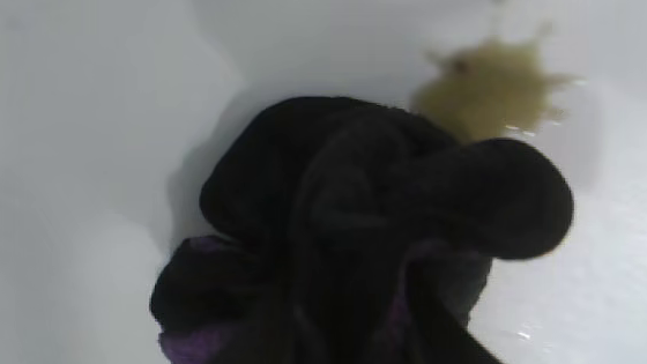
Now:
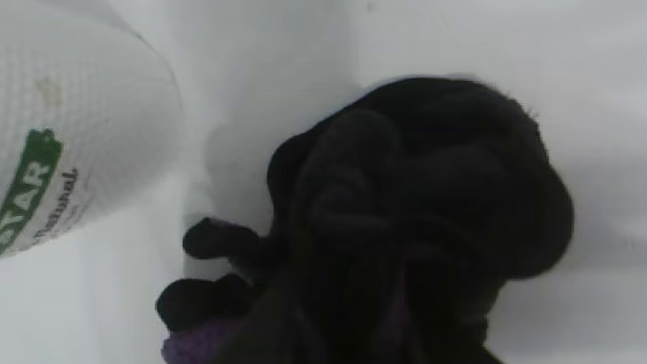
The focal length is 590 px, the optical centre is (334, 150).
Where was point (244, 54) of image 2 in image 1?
out of view
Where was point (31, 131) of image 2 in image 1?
out of view
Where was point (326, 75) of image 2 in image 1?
out of view
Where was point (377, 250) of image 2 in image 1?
moved
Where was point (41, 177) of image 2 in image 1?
out of view
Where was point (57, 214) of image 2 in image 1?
out of view
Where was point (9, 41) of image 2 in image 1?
out of view
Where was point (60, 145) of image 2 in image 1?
out of view
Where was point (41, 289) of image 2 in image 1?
out of view
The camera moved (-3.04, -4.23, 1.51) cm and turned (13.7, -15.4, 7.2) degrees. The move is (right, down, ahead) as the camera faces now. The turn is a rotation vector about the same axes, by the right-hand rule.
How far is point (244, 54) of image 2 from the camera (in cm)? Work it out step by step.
Same point in image 1: out of view, so can't triangulate
Depth by eye ≈ 15.7 cm
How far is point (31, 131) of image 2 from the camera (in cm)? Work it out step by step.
Same point in image 1: out of view, so can't triangulate
Depth by eye ≈ 11.2 cm
